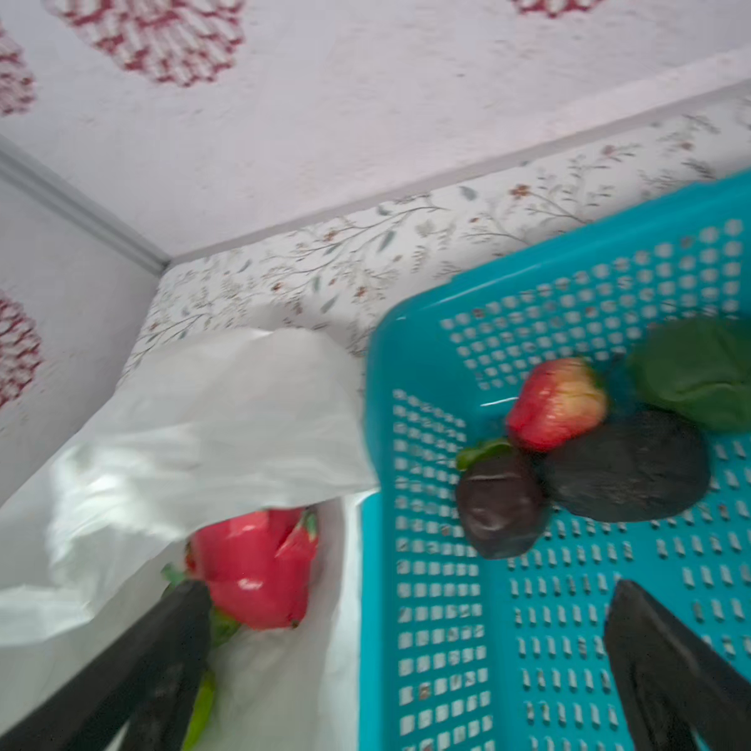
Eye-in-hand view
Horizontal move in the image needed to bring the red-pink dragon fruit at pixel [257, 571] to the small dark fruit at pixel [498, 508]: right.
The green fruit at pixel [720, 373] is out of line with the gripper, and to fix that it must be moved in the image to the left.
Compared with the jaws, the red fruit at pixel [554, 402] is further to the right in the image.
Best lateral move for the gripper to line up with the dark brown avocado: right.
